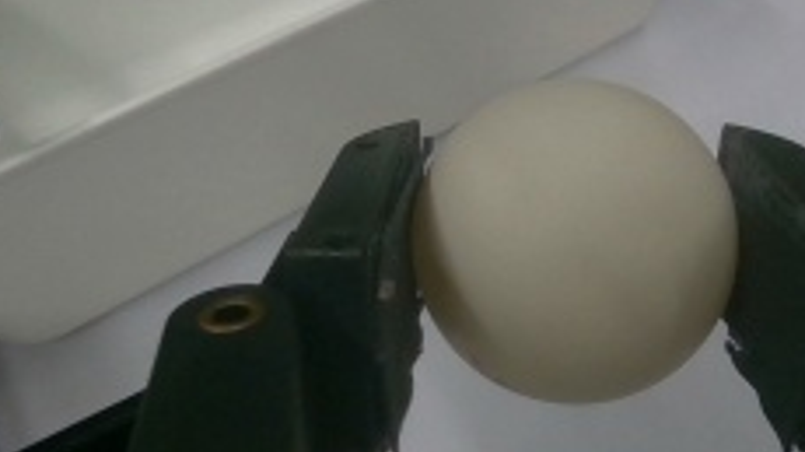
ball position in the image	(x=575, y=240)
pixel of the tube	tube not visible
